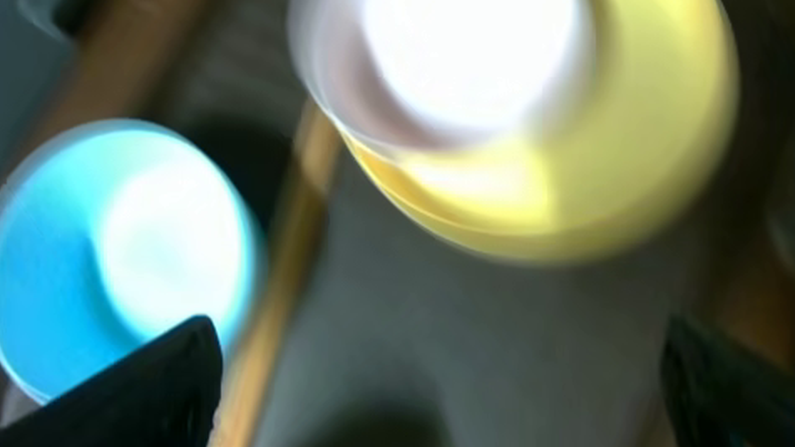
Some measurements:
Left or right of the claw is the yellow plate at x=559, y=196?
A. left
B. right

B. right

Along the approach direction, how far must the gripper still advance to reach the yellow plate?
A. 156 mm
B. 107 mm

A. 156 mm

